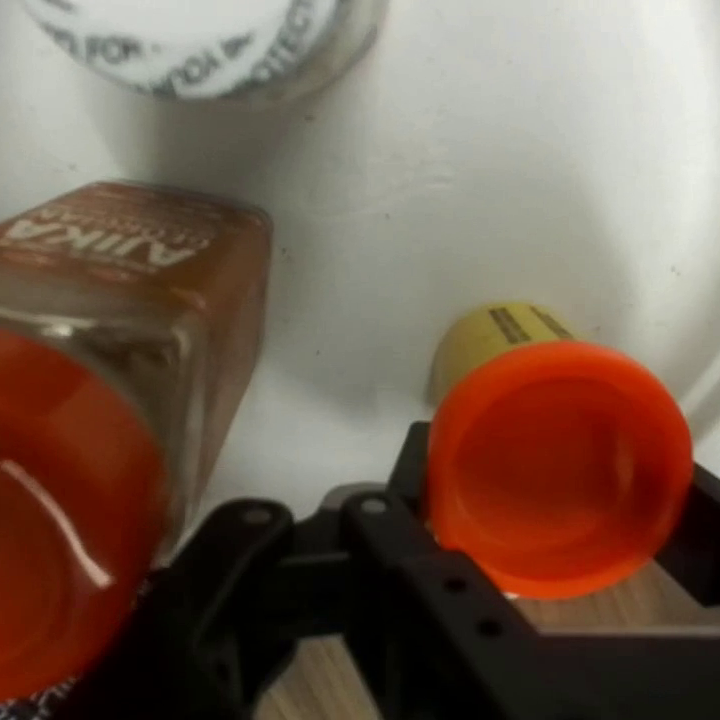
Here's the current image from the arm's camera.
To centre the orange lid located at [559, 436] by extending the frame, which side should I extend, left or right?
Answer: right
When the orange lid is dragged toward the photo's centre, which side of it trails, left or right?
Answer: right
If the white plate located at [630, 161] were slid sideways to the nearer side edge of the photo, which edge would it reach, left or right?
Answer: right
